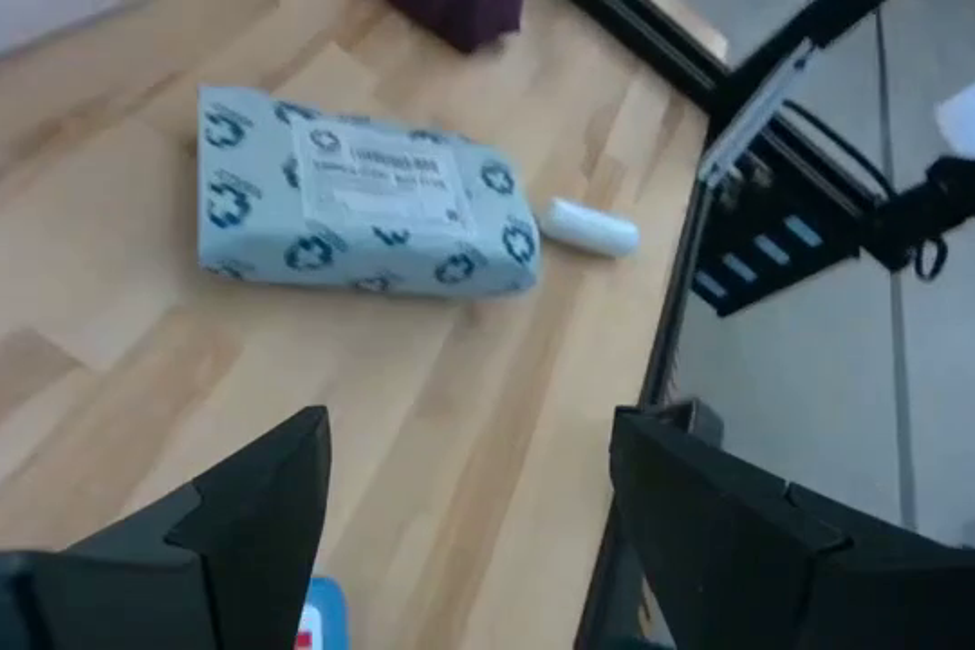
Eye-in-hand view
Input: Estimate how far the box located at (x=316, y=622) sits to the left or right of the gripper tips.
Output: 5.2cm left
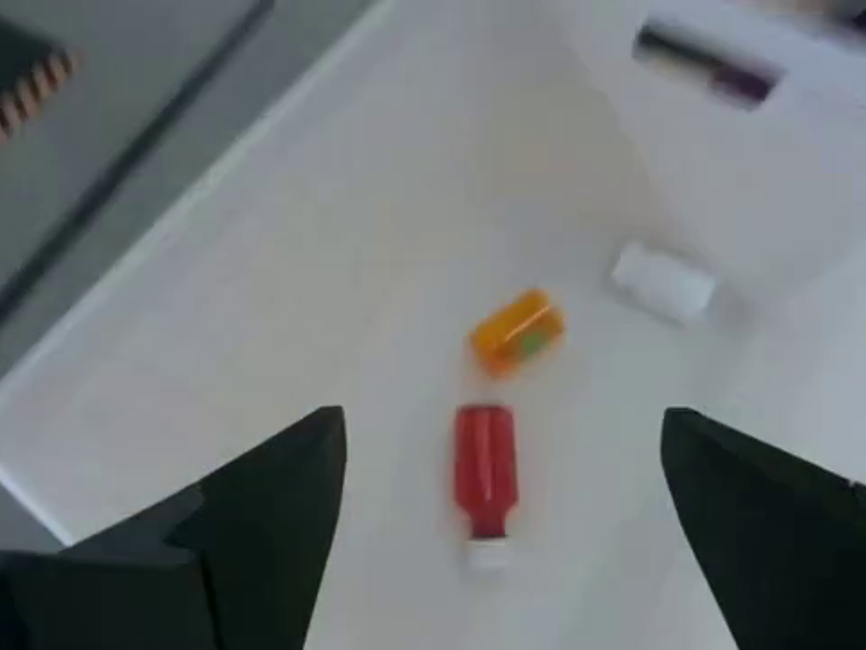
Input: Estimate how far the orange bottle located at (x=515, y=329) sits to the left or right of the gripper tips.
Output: 3.5cm right
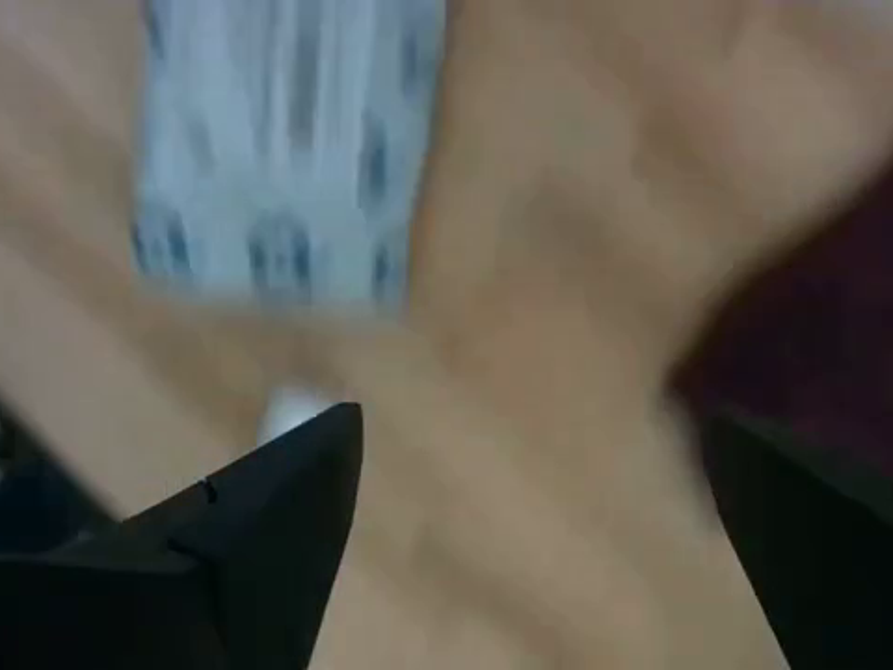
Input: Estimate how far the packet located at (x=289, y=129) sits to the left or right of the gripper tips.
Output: 8.8cm left
